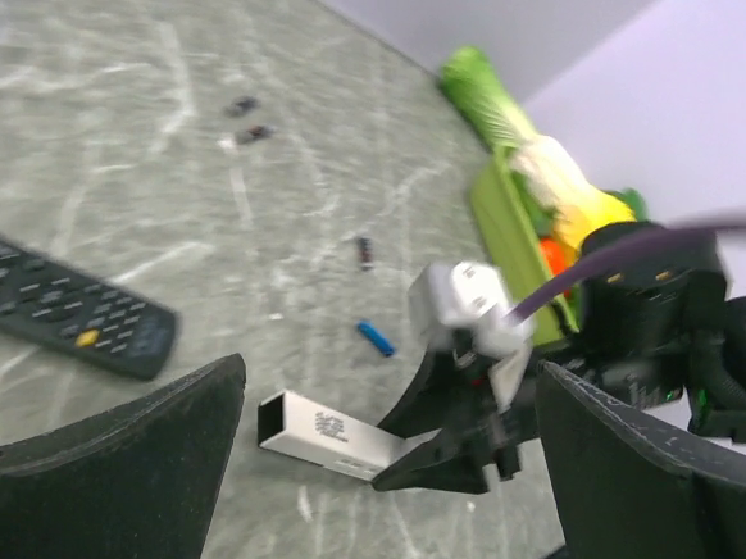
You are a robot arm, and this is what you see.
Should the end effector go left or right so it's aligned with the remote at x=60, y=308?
Left
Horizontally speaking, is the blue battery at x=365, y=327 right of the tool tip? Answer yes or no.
No
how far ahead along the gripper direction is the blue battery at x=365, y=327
19.0 centimeters
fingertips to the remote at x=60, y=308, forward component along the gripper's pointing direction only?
8.3 centimeters
